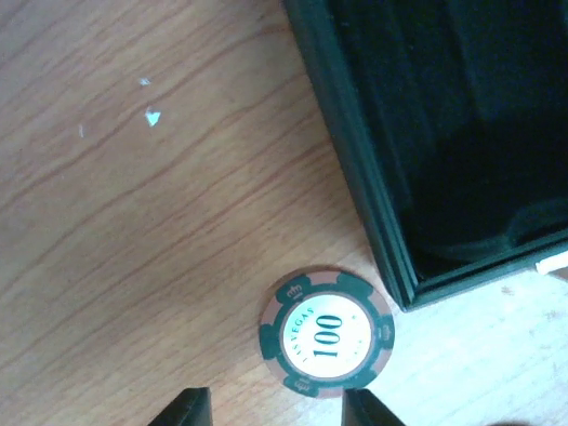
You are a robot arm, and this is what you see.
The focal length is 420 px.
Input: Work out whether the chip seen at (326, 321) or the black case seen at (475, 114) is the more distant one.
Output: The chip.
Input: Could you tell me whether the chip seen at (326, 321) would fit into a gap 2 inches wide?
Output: Yes.
